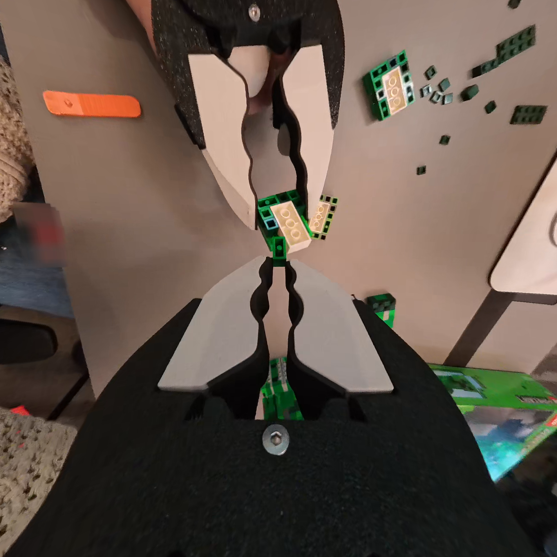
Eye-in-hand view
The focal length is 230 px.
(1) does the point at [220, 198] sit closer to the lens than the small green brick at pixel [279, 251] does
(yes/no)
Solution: no
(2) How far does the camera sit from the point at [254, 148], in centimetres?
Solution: 23.5 cm
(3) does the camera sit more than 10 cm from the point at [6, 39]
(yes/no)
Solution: yes
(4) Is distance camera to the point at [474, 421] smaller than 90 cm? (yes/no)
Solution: yes
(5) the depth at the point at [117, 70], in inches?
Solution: 7.8 in
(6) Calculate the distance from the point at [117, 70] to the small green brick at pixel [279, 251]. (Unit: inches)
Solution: 8.6 in
